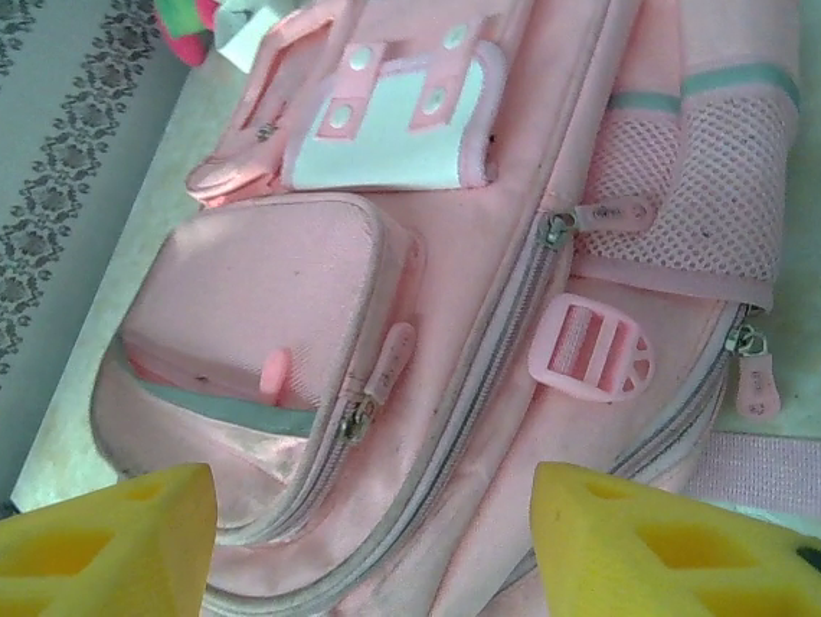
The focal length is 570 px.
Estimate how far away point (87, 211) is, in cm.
72.2
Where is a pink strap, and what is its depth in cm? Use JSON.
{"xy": [775, 473], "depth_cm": 20.0}
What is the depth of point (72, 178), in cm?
70.8
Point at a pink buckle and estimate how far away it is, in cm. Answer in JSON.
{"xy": [589, 351], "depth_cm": 19.7}
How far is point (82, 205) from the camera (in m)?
0.719
